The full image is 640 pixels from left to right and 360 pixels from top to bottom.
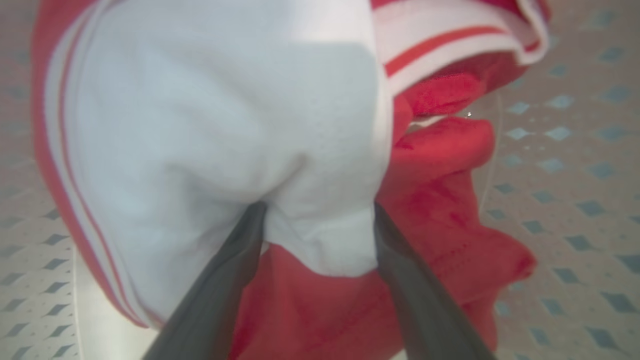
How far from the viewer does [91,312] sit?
148 millimetres

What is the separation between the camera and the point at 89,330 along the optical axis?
148mm

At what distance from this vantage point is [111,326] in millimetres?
157

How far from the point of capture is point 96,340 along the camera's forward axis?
151 millimetres

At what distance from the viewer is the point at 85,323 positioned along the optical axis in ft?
0.476

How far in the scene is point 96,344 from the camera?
5.92 inches

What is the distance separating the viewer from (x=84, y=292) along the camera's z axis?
0.470 ft
